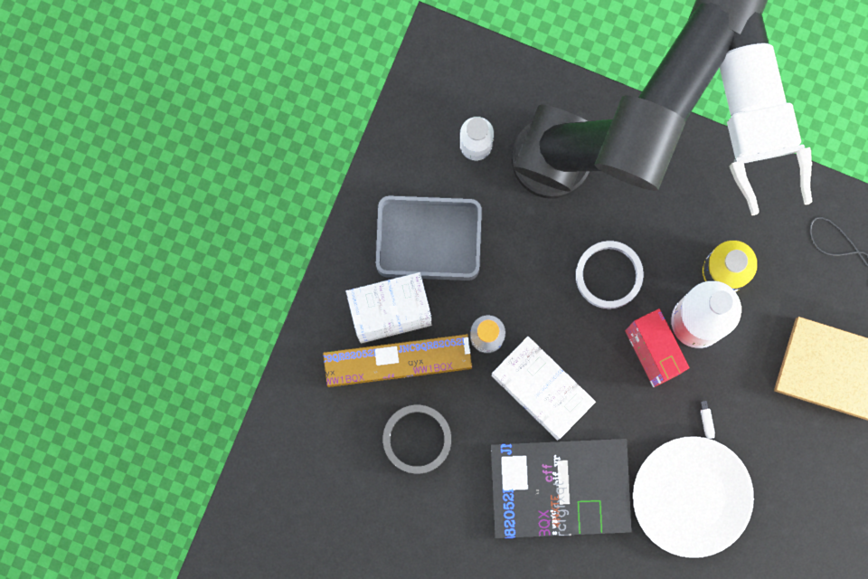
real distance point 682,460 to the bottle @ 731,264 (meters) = 0.30
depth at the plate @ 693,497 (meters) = 3.51
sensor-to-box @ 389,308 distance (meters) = 3.38
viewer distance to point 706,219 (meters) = 3.55
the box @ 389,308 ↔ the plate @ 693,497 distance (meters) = 0.51
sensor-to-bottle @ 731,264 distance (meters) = 3.41
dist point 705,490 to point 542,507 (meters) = 0.23
